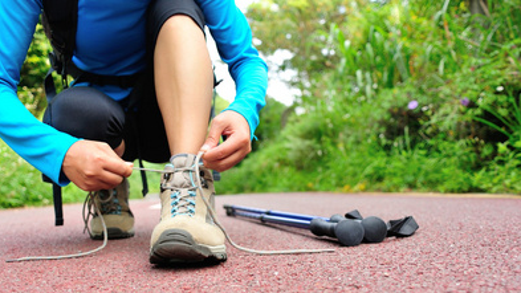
Measured from the camera, the farther of the hiking shoe seen at [186, 218] and the trekking pole seen at [367, 223] is the trekking pole.
The real-world distance between the hiking shoe seen at [186, 218] and the trekking pole seen at [367, 223] is approximately 30.6cm.
